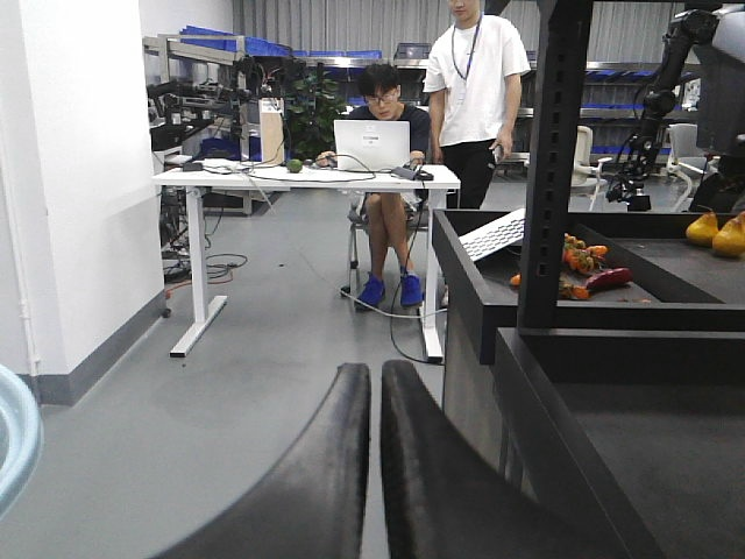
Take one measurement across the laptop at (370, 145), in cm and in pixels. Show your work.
Actual size ≈ 31.8 cm
Endpoints: (335, 145), (409, 145)
Size in pixels = 409 − 335 = 74 px
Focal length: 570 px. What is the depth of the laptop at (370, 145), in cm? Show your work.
Depth = focal length × actual size / size in pixels = 570 × 31.8 / 74 = 244.9 cm
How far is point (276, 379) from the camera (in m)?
2.25
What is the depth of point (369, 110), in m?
3.04
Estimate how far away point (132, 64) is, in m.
2.47
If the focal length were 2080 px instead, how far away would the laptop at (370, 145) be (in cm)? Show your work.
Depth = focal length × actual size / size in pixels = 2080 × 31.8 / 74 = 893.8 cm
